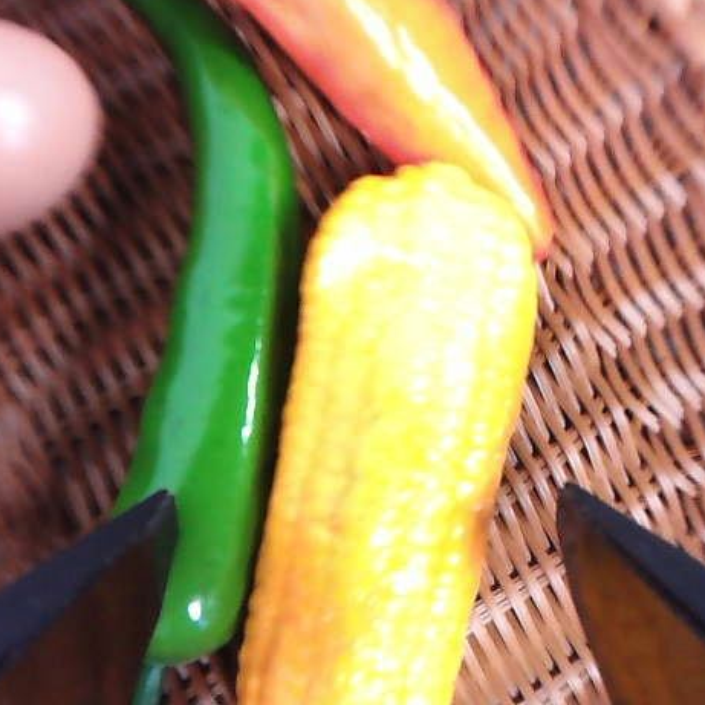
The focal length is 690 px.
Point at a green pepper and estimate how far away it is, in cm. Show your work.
Location: (228, 354)
Opposite edges: (204, 3), (213, 650)
Apparent span = sqrt((213 - 204)^2 + (650 - 3)^2) = 647 px
Physical span ≈ 14.0 cm
Distance from the camera = focal length * physical span / apparent span = 690 * 14.0 / 647 = 14.9 cm
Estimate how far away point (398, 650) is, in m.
0.123
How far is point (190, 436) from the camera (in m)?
0.136
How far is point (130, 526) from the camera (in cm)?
10.5
